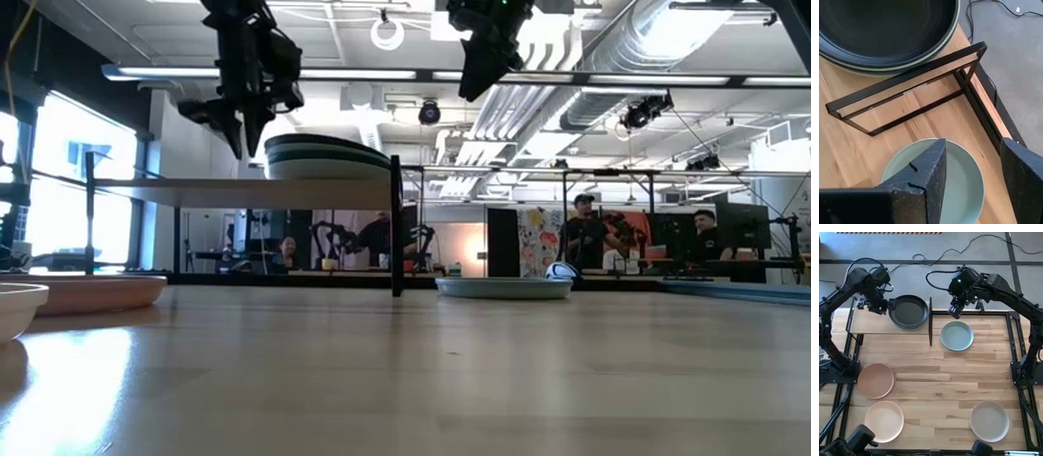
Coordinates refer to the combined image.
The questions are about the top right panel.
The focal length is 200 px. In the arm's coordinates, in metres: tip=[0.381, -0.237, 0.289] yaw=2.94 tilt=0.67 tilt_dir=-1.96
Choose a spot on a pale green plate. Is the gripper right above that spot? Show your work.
Pale green plate: at (962, 182)
Going straight down, the gripper lands at: (938, 165)
Gap right in the image ~ 0.047 m
Gap up in the image ~ -0.029 m
Image right, in the arm's axes = (cos(yaw), sin(yaw)) = (cos(2.94), sin(2.94)) = (-0.980, 0.200)
Image up, in the arm's axes = (-sin(yaw), cos(yaw)) = (-0.200, -0.980)
Move = gap right * image right + gap up * image up = 0.047 * (-0.980, 0.200) + (-0.029) * (-0.200, -0.980) = (-0.040, 0.038) m
Goal = tip + move = (0.381, -0.237) + (-0.040, 0.038) = (0.341, -0.199) m
Length of the move = sqrt((-0.040)**2 + 0.038**2) = 0.055 m
Lined up (within 0.02 m)? 0.055 >= 0.02, so no
